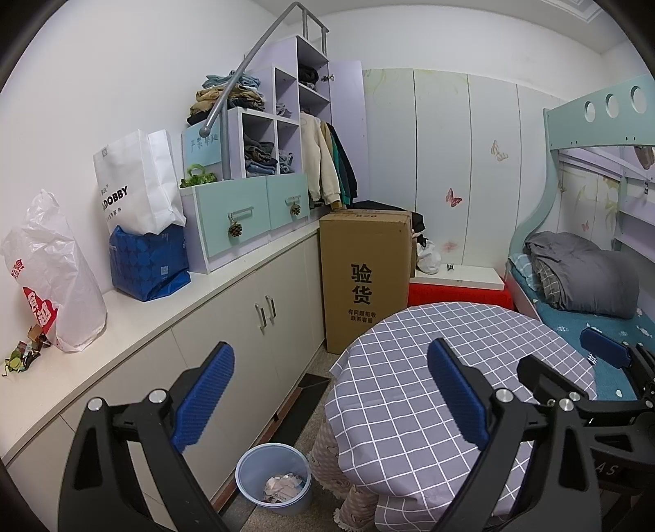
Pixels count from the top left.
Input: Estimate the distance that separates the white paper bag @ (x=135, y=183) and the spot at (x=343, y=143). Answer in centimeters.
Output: Just about 144.8 cm.
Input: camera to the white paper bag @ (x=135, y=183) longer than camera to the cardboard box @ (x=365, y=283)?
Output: No.
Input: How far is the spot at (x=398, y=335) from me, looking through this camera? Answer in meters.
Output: Close to 0.548 m.
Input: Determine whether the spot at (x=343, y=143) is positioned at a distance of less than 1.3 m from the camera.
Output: No.
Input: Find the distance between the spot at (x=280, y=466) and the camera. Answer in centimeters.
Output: 73.2 cm.
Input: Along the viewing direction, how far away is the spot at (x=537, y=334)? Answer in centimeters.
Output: About 46.0 cm.
